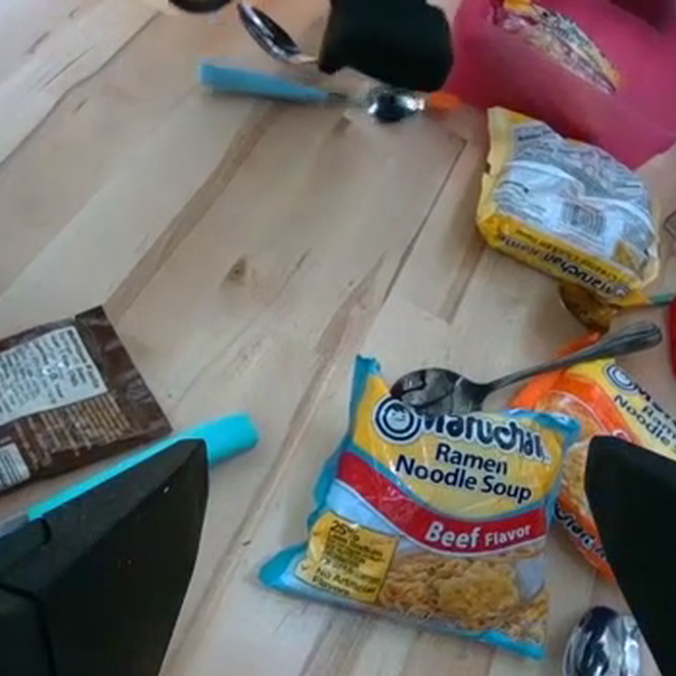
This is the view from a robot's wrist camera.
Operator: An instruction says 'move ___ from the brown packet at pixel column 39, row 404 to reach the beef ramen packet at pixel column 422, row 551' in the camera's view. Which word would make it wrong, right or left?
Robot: left
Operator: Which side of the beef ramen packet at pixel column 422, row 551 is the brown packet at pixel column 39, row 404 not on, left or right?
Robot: right
